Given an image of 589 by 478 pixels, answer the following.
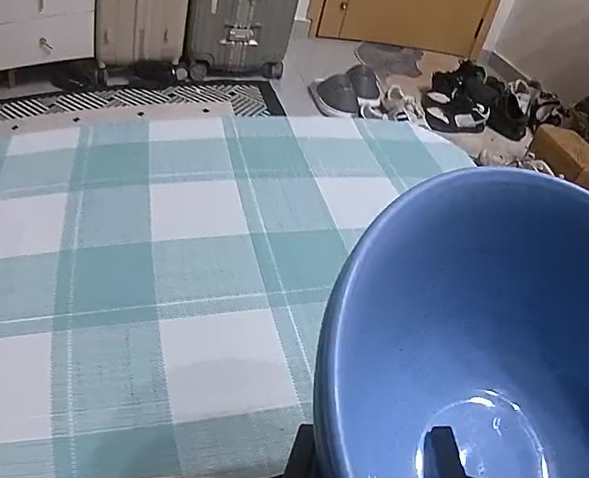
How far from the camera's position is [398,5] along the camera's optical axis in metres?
2.531

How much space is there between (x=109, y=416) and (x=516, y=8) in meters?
3.146

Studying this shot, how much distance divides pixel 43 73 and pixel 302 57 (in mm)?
1209

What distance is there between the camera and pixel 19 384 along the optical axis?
0.298 m

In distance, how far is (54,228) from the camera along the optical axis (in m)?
0.419

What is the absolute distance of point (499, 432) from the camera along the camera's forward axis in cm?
17.4

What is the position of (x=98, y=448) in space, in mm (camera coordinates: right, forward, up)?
(-131, 278, -128)

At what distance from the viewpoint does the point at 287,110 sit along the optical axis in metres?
1.841

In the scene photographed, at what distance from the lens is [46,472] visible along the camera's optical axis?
0.844 feet

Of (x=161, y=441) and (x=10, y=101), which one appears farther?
(x=10, y=101)

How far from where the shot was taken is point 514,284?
0.182 meters

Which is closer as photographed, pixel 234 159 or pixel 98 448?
pixel 98 448

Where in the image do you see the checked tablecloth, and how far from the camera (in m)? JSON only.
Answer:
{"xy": [26, 291], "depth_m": 0.361}

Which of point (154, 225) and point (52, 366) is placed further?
point (154, 225)

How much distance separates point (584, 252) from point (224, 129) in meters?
0.479

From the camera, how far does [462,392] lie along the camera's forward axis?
0.581ft

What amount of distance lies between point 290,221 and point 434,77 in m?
2.113

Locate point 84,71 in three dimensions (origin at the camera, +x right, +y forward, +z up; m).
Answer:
(-0.879, 1.812, 0.704)
